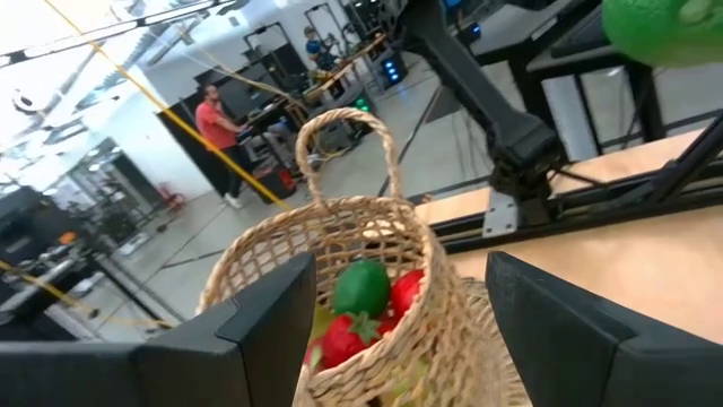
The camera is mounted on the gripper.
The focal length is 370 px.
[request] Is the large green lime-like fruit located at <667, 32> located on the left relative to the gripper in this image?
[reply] no
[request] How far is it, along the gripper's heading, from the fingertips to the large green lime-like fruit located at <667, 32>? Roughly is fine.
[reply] Around 0.02 m to go.
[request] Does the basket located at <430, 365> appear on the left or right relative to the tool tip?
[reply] Easy: right.
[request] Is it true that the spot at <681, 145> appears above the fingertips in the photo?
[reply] Yes.
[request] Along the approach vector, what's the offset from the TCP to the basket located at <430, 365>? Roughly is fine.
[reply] 0.12 m ahead.
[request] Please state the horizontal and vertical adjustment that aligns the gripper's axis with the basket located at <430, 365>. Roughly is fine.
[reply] Shift 0.04 m to the right and 0.15 m down.
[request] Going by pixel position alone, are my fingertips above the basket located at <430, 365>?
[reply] Yes.
